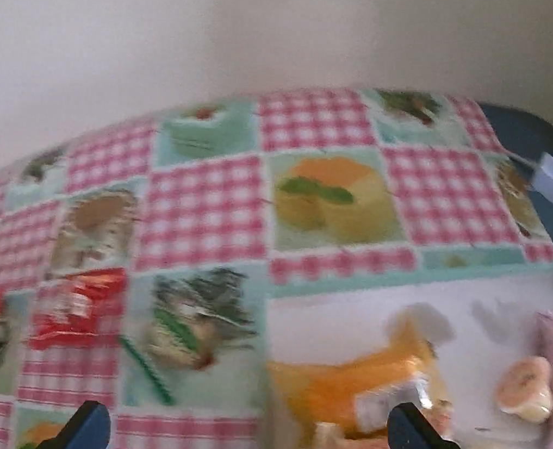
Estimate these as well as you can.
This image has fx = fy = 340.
Do you think point (477, 442) or point (472, 321) is closer to the camera? The nearer one is point (477, 442).
How far is point (472, 321) away from point (439, 382)? Best guess: 7.8 cm.
Work out how far point (98, 395) is from the camera's viewpoint. Maybe 21.3 cm.
Could you check if point (464, 63) is closer to the camera than 65 cm? Yes or no? yes
What's the range from the camera to point (439, 382)? About 17.2 cm from the camera.
